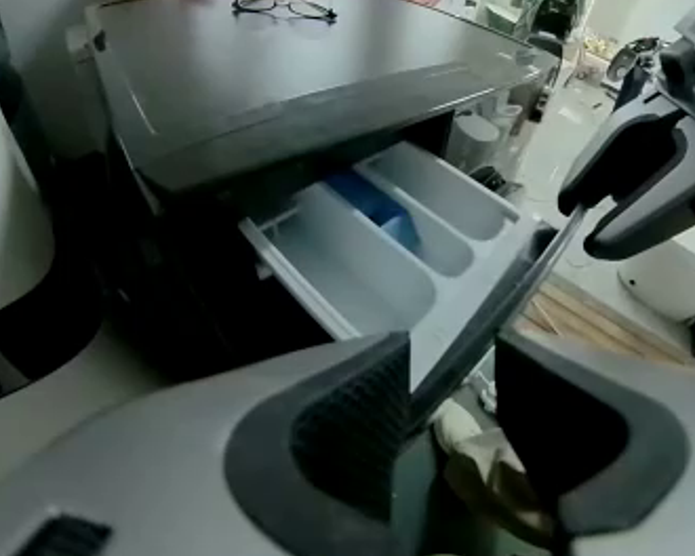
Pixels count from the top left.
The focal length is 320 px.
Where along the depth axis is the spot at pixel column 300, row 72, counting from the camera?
8.6 in
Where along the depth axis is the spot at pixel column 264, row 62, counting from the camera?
8.9 in
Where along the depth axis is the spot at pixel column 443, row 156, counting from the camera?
9.6 in
